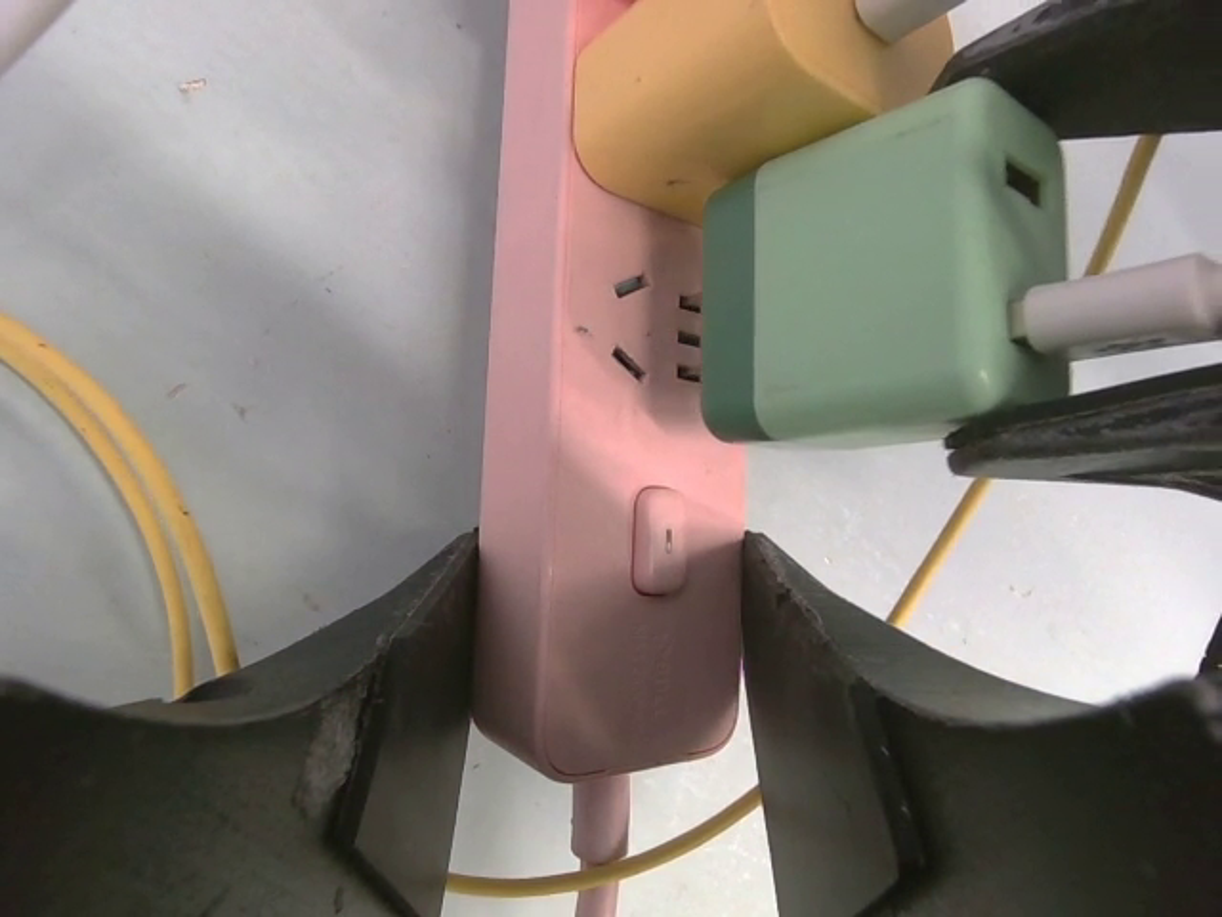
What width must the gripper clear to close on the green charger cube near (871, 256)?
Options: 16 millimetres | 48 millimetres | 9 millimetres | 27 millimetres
48 millimetres
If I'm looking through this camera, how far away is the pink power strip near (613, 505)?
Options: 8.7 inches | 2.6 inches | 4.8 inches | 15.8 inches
4.8 inches
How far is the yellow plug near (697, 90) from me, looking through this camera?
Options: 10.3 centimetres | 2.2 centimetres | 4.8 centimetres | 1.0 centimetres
10.3 centimetres
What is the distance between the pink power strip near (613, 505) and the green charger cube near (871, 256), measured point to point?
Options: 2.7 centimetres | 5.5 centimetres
5.5 centimetres
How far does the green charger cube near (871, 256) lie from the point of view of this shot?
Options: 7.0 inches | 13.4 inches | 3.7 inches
3.7 inches
